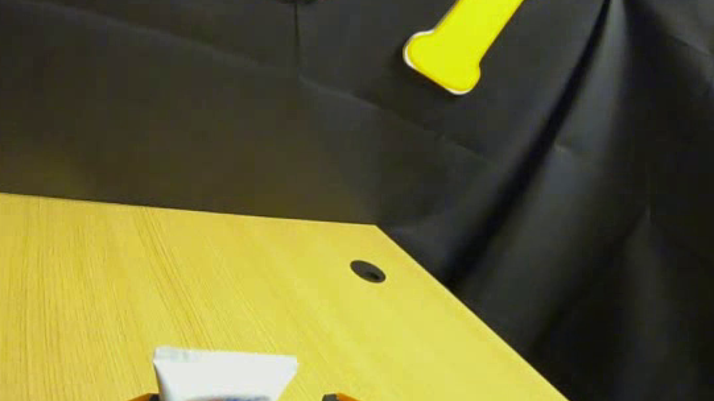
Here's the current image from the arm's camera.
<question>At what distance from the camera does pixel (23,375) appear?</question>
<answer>around 7.6 inches</answer>
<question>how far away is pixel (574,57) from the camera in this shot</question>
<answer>around 27.1 inches</answer>
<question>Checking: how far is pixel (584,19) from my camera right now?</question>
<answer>around 25.0 inches</answer>
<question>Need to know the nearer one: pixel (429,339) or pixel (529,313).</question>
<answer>pixel (429,339)</answer>
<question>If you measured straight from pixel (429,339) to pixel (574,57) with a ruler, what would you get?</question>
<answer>around 24.7 inches</answer>
